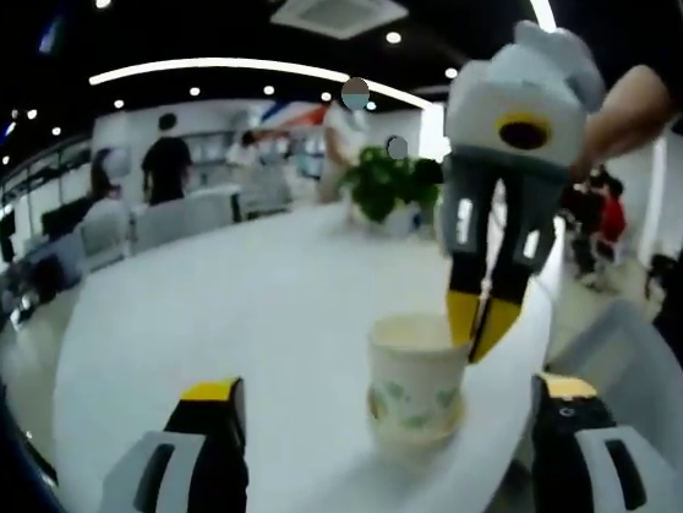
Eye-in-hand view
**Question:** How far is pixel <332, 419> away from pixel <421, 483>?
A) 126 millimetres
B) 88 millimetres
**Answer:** A

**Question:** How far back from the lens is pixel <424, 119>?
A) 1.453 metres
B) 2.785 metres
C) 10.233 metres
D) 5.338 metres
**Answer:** D

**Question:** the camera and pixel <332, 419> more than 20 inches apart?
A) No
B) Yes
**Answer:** A

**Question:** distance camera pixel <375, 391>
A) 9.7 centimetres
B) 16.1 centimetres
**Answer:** B

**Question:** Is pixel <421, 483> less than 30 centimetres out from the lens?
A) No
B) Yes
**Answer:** B

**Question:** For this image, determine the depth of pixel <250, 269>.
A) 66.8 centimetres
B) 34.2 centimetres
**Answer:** A

